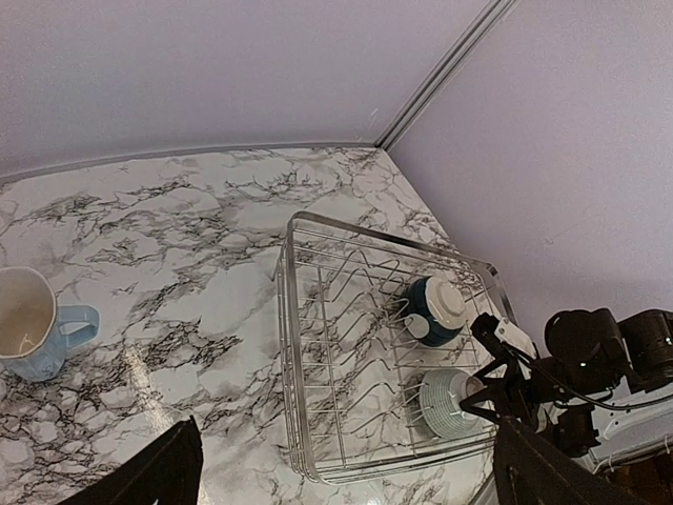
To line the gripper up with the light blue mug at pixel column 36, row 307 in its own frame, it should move 304 mm left and 63 mm down.
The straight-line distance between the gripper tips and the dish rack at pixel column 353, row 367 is 395 mm.
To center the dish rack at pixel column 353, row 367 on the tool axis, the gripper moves 13 mm right and 246 mm down.
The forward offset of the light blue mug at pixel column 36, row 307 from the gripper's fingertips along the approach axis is 152 mm.
